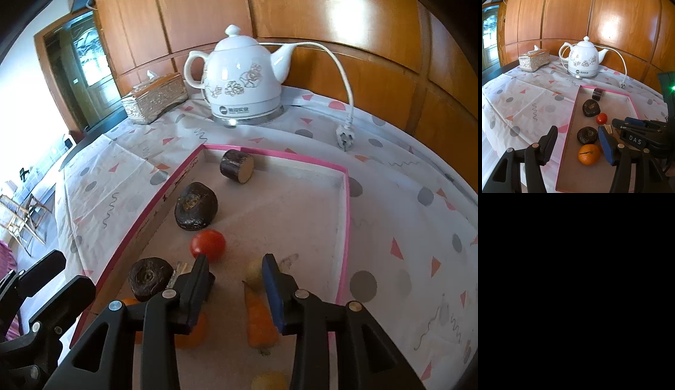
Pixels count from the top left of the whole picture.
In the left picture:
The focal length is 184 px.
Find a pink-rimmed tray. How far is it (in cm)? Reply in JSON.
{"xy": [346, 210], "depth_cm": 14.1}
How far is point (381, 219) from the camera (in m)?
0.158
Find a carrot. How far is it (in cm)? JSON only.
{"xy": [260, 318], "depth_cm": 11.2}
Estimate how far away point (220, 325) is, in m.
0.125
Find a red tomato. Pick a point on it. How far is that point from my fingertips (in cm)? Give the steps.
Where the fingertips would meet: at (236, 260), depth ~ 12.9 cm
Red tomato: at (208, 244), depth ~ 14.6 cm
Forward = object depth - fingertip depth = 14.6 - 12.9 = 1.7 cm
Right of the fingertips ~ -2.2 cm
Down from the fingertips ~ -0.8 cm
Distance = sqrt(forward**2 + right**2 + down**2) = sqrt(1.7**2 + (-2.2)**2 + (-0.8)**2) = 2.9 cm
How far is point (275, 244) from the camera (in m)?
0.162
